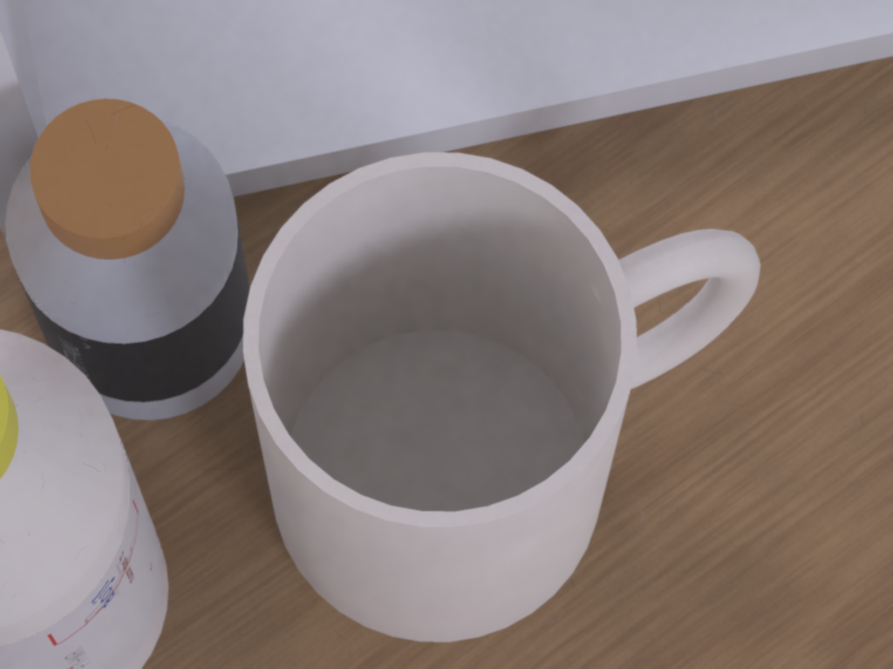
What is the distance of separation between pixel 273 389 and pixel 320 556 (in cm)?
3.7

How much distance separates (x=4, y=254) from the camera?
654mm

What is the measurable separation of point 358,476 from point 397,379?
2.5 cm

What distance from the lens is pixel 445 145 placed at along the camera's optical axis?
2.162 ft

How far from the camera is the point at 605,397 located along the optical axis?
57.8 centimetres

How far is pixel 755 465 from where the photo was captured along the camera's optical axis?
0.64 m

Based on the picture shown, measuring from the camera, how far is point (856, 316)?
25.65 inches

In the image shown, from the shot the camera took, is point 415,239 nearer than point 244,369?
Yes

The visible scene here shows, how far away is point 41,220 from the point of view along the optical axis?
1.861 feet

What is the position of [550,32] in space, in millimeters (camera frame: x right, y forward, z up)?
(25, 656, 72)

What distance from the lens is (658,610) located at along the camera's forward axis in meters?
0.63

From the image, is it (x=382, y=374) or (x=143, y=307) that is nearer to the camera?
(x=143, y=307)

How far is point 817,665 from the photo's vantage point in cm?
62.6

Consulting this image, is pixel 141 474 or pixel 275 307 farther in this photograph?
pixel 141 474

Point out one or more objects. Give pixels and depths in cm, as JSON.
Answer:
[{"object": "mug", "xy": [457, 383], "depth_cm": 64.1}]

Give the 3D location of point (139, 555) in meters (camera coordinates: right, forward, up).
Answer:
(-0.063, 0.570, -0.046)

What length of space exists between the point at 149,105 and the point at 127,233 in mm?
105

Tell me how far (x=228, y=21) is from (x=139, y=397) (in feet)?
0.32
